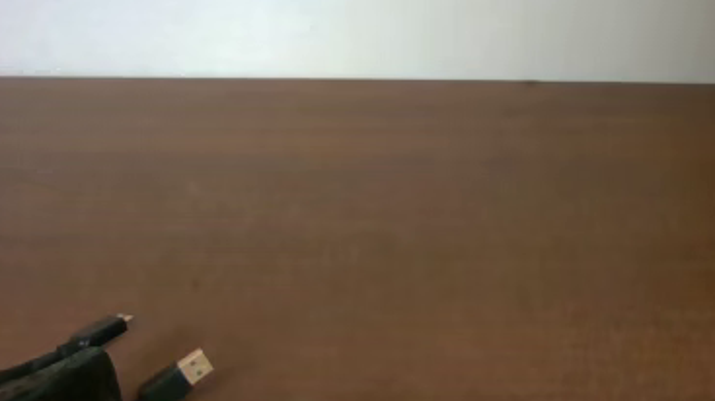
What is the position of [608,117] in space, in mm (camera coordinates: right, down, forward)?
(227, -74, 546)

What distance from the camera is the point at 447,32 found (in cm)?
59.9

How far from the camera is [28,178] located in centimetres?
49.3

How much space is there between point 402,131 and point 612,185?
179mm

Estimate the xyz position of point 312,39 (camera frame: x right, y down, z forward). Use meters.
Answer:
(-0.042, -0.156, 0.613)

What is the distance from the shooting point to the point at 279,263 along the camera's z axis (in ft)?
1.305

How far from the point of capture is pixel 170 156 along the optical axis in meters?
0.514

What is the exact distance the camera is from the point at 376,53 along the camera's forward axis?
0.616 m

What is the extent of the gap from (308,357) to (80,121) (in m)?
0.354

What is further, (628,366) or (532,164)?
(532,164)

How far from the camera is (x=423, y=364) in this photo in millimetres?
323

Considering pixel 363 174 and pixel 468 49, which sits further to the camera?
pixel 468 49

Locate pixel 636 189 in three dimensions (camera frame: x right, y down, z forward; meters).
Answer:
(0.206, -0.008, 0.447)

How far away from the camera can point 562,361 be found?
1.044ft

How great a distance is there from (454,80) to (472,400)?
390mm

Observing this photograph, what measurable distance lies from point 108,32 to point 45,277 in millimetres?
313

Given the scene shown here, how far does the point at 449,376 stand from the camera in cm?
31.6

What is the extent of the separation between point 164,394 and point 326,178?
0.209 m

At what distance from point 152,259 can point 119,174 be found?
0.116m

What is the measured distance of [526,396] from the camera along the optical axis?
0.303 m

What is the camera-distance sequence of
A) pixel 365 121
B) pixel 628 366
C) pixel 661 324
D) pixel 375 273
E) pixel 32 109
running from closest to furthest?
pixel 628 366 < pixel 661 324 < pixel 375 273 < pixel 365 121 < pixel 32 109

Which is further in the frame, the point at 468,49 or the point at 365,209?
the point at 468,49

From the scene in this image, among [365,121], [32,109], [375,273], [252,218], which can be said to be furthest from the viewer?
[32,109]
